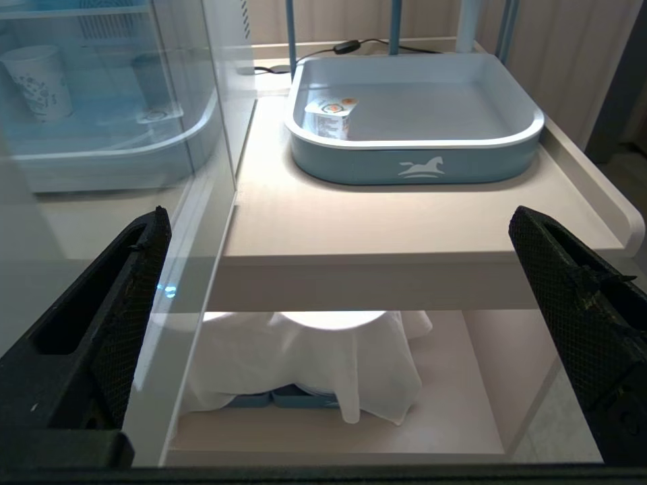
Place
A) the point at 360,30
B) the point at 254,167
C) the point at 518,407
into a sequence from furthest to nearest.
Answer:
the point at 360,30 > the point at 518,407 > the point at 254,167

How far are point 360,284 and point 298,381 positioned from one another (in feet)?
1.242

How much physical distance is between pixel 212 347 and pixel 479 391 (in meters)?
0.527

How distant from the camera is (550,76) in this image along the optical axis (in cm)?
104.5

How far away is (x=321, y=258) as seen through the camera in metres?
0.469

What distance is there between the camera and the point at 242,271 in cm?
48.2

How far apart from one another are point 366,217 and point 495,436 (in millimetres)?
556

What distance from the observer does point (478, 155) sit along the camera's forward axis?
53.8cm

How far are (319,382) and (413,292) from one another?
364 millimetres

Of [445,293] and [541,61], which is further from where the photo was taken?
[541,61]

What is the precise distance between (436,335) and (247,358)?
16.93 inches

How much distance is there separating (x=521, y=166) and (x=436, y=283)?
0.673 feet

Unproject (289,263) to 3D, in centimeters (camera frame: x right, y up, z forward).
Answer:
(-3.7, -2.2, 47.3)

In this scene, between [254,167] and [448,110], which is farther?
[448,110]

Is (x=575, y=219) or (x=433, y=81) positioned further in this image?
(x=433, y=81)

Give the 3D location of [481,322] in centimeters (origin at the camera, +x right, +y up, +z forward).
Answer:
(31.3, -15.9, 88.3)

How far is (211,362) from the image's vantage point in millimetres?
761

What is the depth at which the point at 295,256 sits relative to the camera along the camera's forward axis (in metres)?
0.468

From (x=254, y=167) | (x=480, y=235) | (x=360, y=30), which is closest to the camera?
(x=480, y=235)

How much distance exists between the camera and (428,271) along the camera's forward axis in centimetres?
48.1

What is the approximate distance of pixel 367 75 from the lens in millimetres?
810

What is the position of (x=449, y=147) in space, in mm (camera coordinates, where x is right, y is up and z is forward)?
(150, 114, 532)

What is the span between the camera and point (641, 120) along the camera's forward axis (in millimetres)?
2201
